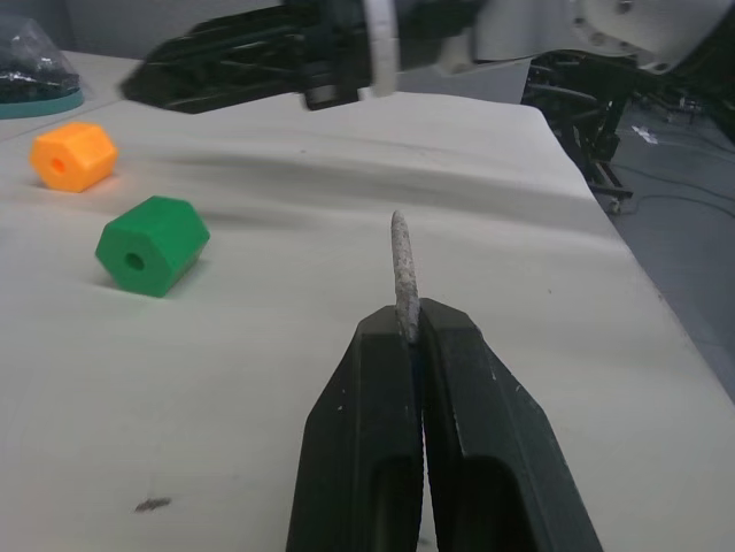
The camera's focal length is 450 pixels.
How wide is the yellow-orange block at (72, 155) where the fingers would close on it?
a. 0.040 m b. 0.026 m
Answer: a
